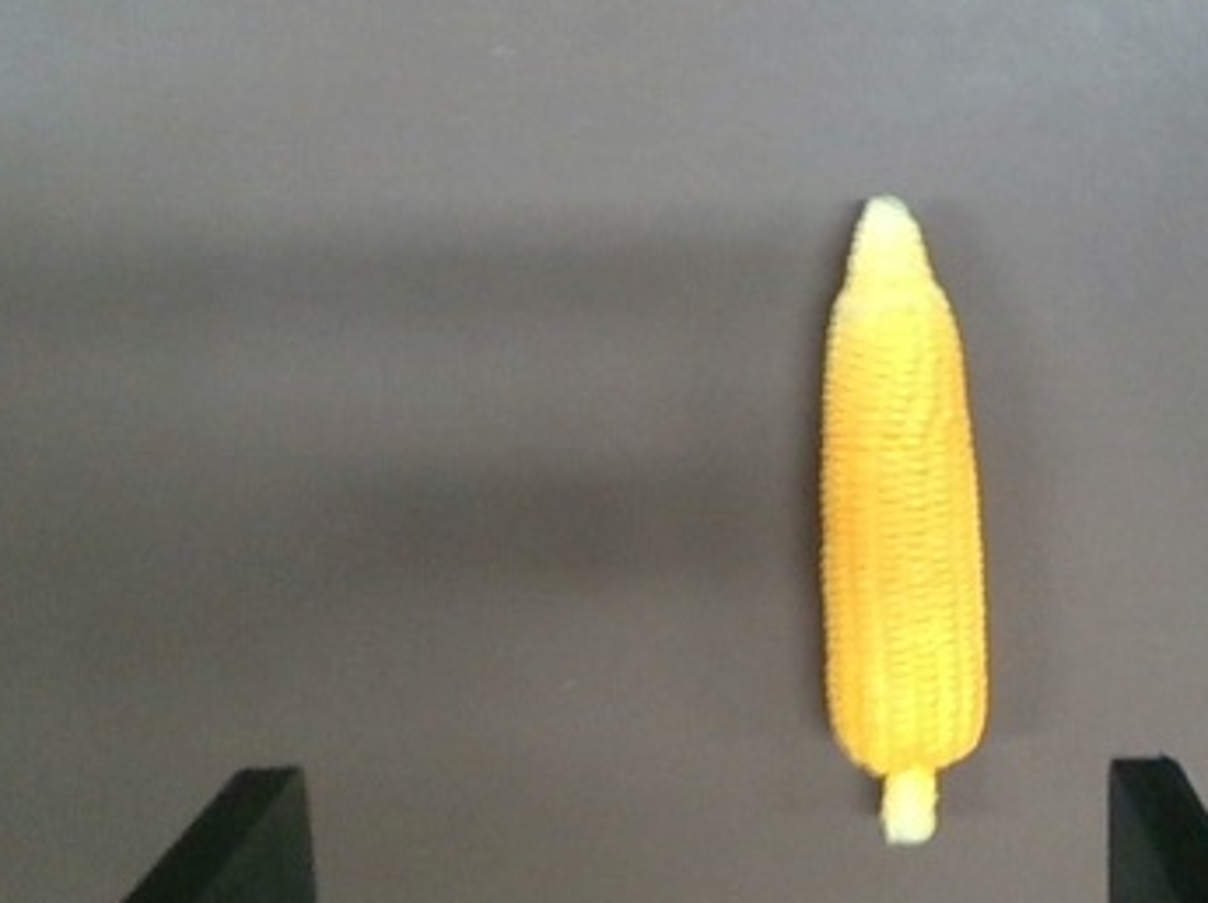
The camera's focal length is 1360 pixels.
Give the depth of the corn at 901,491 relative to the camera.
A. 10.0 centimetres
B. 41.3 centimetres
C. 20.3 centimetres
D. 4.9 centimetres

B.

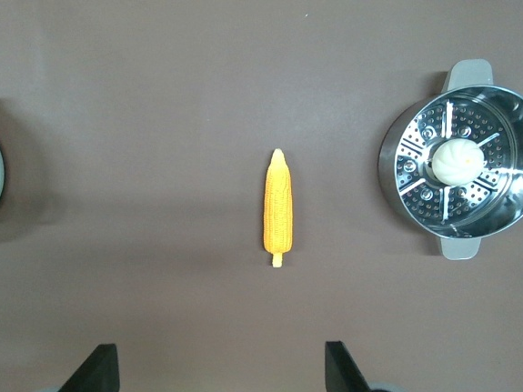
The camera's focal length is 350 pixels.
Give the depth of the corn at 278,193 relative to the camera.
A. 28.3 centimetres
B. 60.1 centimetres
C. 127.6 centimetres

B.

